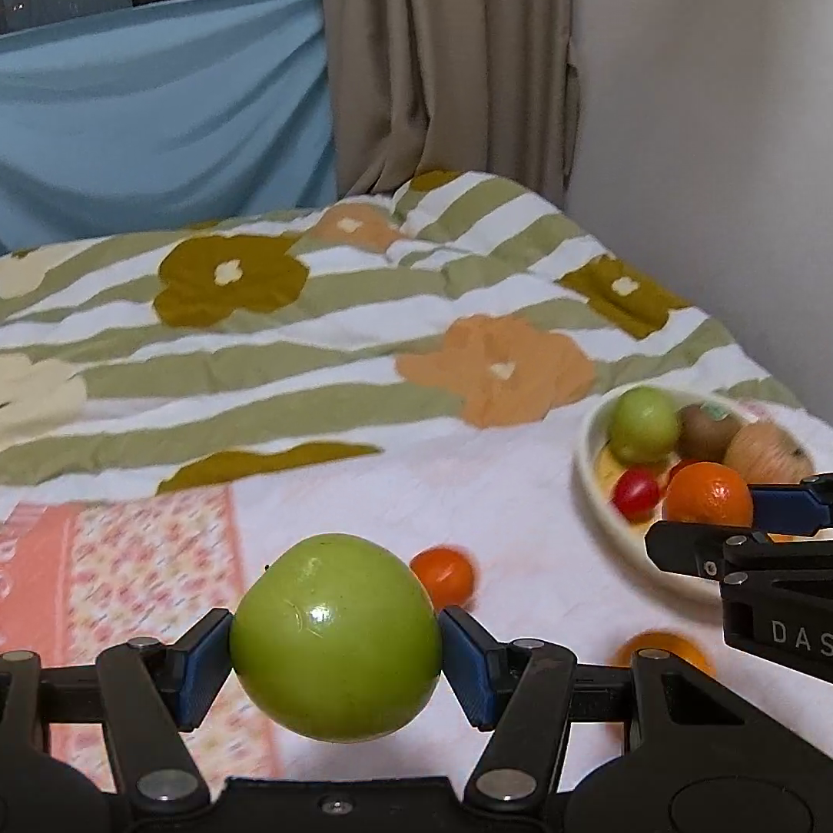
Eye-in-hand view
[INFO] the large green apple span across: 5.1 cm
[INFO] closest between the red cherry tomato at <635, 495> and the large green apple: The large green apple
